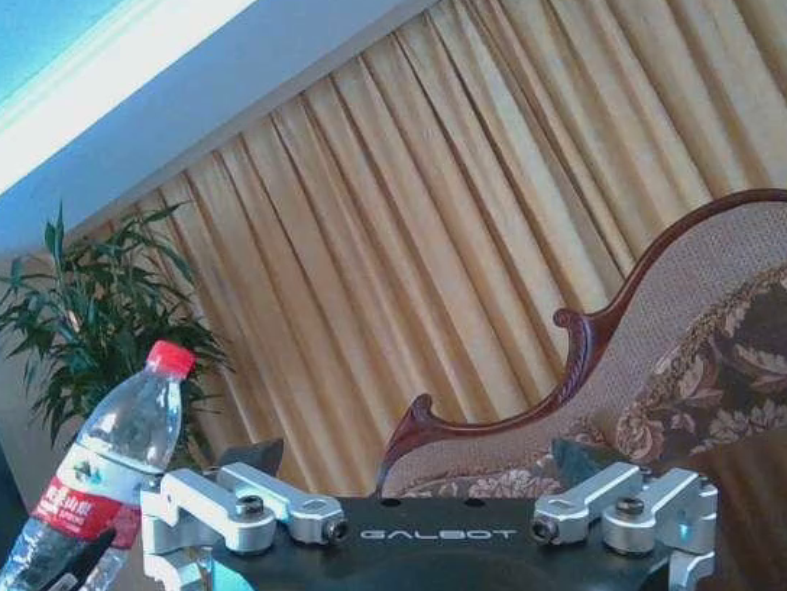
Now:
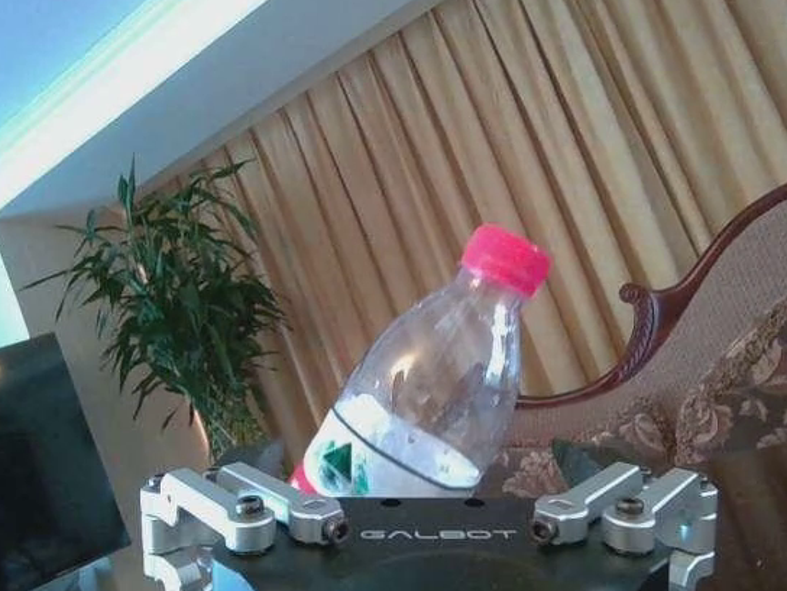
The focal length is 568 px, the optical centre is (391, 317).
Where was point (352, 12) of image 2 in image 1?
[282, 56]
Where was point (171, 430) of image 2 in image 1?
hidden
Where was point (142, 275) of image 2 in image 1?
[73, 323]
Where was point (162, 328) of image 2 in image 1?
[96, 376]
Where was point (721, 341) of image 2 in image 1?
[649, 359]
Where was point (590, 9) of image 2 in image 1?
[510, 52]
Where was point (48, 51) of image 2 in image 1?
out of view
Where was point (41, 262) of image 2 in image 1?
out of view
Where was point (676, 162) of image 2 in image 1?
[598, 192]
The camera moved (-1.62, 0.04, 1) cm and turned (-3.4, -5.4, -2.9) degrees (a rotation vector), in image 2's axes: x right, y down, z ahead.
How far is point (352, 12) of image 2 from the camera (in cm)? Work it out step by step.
Match in image 1: (282, 56)
Lens distortion: small
Corrected for the turn = (282, 56) rotated by (3.4, 5.4, 2.9) degrees = (349, 14)
Disparity in x = 349 - 352 = -3 px, too small to triangulate
Depth by eye: about 211.3 cm
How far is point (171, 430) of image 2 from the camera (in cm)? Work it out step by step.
Match in image 1: hidden, so can't triangulate
Depth by eye: about 298.5 cm
